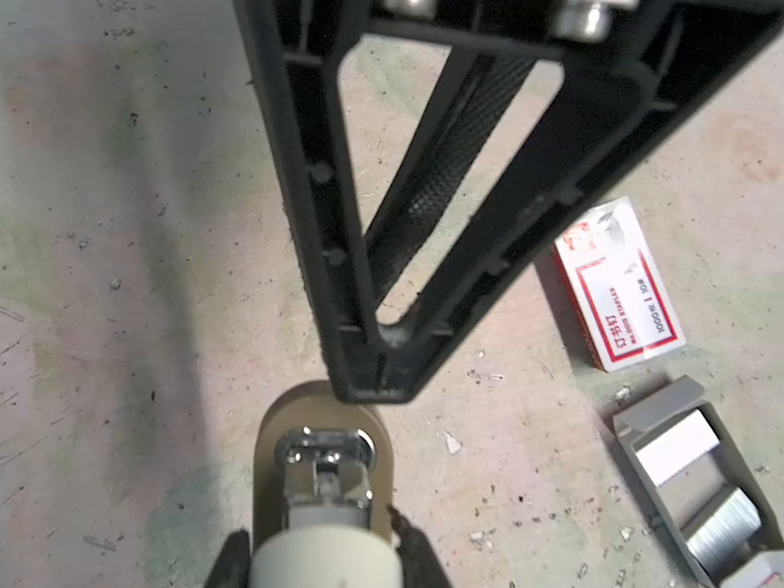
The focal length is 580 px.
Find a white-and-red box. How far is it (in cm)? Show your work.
Pixel: (632, 325)
Endpoints: (574, 301), (657, 269)
Apparent size = √((657 − 574)² + (301 − 269)²) = 89 px
True size ≈ 3.1 cm
Distance = focal length × true size / apparent size = 580 × 3.1 / 89 = 20.2 cm
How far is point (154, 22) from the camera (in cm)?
23.5
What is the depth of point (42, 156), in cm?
22.9
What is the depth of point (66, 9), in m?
0.24
